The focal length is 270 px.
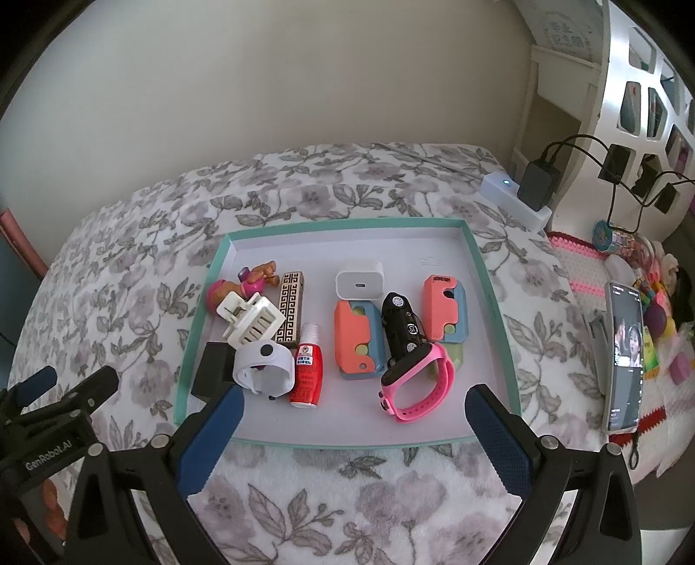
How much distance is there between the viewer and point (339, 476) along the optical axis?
17.9 cm

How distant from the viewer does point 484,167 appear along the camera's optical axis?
39.6 centimetres

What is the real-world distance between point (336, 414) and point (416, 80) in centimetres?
56.7

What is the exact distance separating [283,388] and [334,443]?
0.060 meters

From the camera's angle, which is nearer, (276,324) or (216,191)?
(276,324)

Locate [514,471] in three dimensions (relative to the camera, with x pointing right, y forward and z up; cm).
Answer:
(5.1, 6.1, -5.2)

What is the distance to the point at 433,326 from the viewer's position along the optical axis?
0.217 metres

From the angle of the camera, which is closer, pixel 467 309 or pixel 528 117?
pixel 467 309

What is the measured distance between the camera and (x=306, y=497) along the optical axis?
0.557 ft

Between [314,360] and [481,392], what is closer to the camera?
[481,392]

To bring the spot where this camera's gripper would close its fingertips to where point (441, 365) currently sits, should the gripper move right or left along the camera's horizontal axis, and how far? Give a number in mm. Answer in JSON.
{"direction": "right", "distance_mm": 63}

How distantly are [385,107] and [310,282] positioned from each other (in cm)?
41.4

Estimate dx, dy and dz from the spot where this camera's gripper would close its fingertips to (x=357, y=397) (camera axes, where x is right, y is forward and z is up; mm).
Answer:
(3, 83, -38)

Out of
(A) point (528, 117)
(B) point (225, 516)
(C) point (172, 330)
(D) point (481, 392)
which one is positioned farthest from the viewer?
(A) point (528, 117)

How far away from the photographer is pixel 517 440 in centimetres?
6.4

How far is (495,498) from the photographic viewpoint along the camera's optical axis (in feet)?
0.500

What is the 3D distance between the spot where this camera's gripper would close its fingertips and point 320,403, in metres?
0.097

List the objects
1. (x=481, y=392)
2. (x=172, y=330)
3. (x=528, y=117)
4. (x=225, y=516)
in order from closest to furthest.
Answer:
(x=481, y=392), (x=225, y=516), (x=172, y=330), (x=528, y=117)

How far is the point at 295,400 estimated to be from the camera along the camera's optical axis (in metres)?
0.195

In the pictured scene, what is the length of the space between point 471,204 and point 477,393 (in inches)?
12.90

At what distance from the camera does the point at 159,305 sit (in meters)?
0.282

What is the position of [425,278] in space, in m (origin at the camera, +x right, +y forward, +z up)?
(0.076, 0.269, 0.029)

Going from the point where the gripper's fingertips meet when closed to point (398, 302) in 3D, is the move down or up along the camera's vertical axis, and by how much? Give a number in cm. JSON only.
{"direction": "up", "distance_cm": 3.9}

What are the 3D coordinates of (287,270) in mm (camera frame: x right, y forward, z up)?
(-72, 288, 39)

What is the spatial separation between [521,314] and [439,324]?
0.107 m

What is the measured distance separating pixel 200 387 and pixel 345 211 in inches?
10.67

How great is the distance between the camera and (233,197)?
363mm
